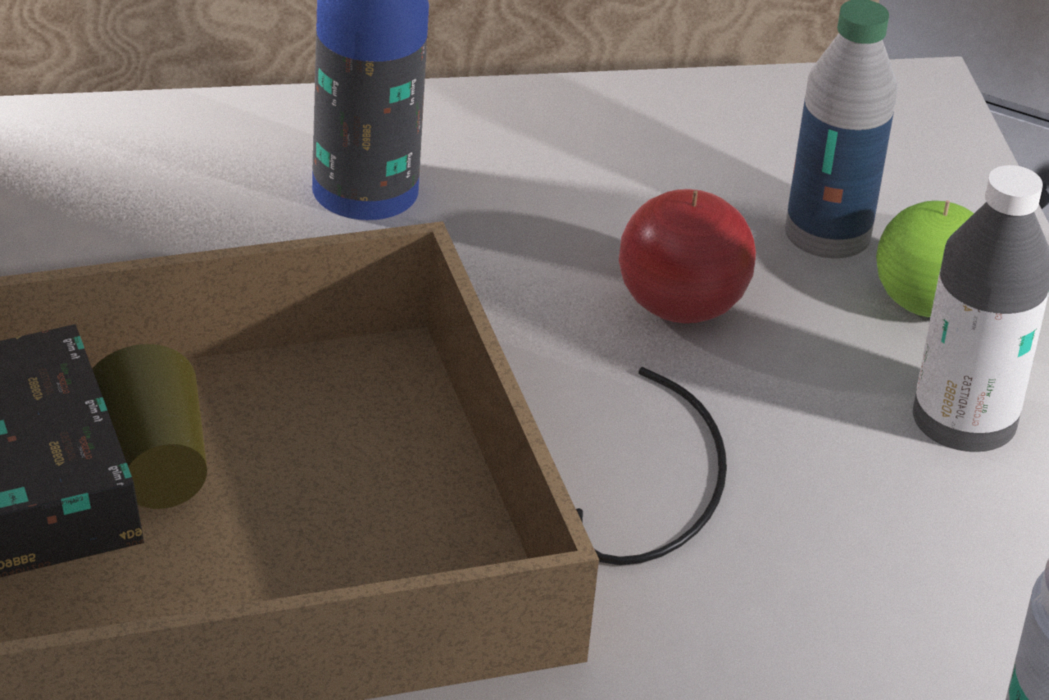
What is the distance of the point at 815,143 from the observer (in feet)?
5.940

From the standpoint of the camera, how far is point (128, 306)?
1692 mm

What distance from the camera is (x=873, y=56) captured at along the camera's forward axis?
1.777 metres

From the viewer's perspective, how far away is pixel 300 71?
221.6 centimetres

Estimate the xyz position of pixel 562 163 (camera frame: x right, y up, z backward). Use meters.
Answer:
(0.025, 0.122, -1.917)

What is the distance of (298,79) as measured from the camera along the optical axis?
2221 millimetres

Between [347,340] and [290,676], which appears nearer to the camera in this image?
[290,676]

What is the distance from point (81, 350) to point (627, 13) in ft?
2.499

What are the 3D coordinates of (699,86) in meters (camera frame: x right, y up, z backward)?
(0.120, 0.180, -1.999)

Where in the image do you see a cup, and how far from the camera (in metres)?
[156, 421], 1.594 metres

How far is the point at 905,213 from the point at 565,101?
287 mm

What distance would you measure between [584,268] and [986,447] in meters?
0.282

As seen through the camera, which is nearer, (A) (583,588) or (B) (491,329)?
(A) (583,588)

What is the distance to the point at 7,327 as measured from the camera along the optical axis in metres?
1.676

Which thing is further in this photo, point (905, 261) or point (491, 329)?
point (905, 261)

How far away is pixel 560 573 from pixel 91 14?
2.659 ft

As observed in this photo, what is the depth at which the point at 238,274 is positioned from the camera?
1.701 meters

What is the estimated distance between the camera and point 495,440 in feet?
5.411
